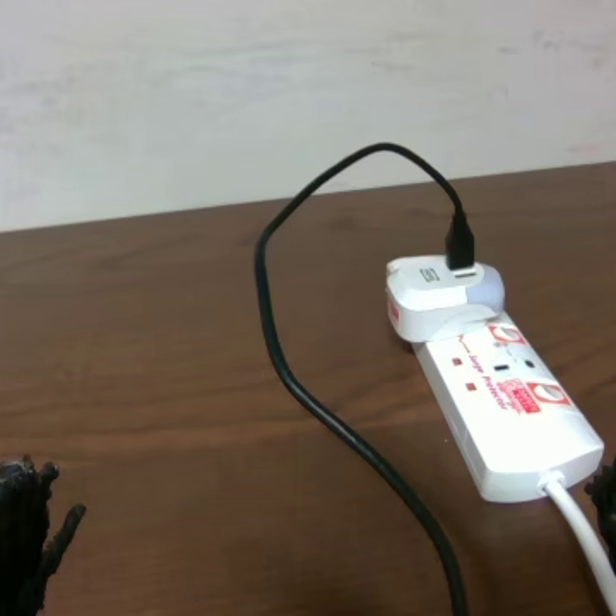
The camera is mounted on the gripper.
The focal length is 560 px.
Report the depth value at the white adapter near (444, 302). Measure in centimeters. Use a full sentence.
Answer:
From the lens, the white adapter near (444, 302) is about 32.7cm away.
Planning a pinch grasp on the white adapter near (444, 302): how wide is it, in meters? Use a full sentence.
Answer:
For the white adapter near (444, 302), the width is 0.069m.
